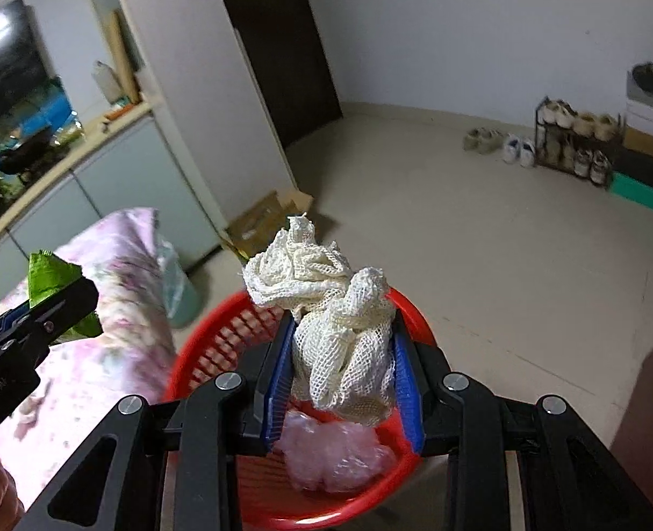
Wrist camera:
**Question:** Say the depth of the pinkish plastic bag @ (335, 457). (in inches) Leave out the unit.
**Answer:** 9.6

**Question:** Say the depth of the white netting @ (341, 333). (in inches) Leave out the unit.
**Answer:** 3.8

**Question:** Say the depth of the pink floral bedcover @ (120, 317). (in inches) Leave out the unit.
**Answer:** 11.6

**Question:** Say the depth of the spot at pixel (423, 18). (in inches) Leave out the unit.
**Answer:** 53.8

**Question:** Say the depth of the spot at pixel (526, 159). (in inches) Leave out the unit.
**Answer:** 50.7

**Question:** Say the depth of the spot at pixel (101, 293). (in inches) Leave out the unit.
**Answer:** 12.8

